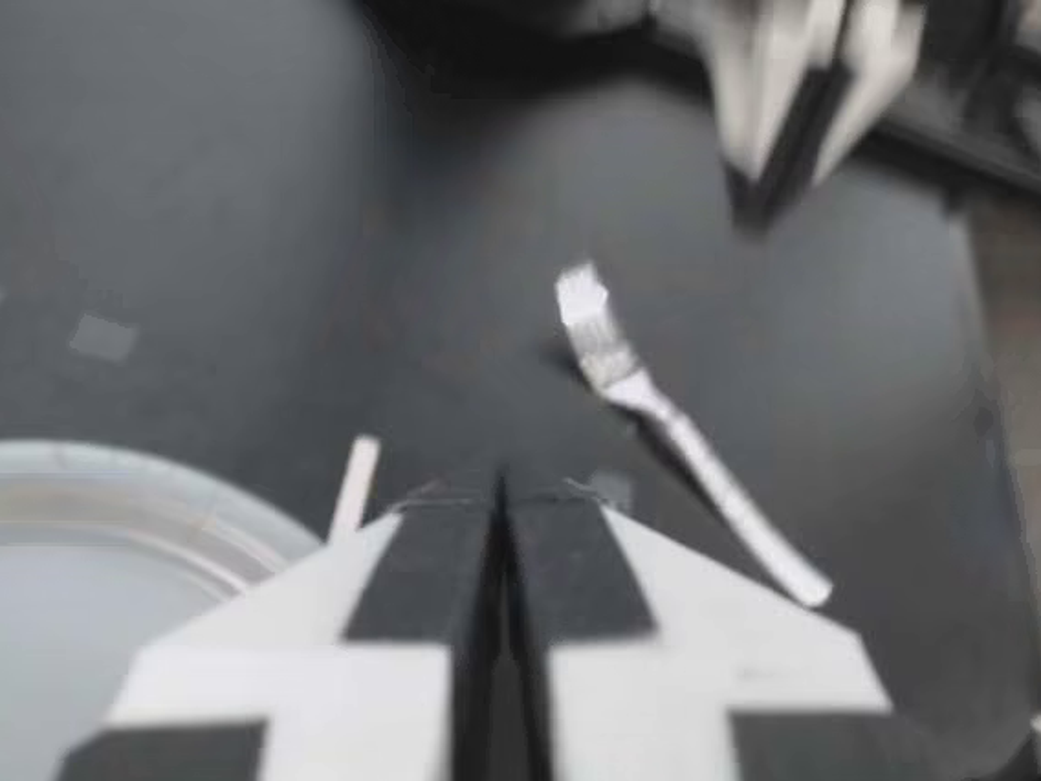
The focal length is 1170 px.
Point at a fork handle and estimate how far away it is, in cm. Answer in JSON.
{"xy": [779, 558], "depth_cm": 42.3}
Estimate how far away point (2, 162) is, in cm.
41.4
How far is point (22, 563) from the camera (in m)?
0.338
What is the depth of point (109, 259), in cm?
40.4
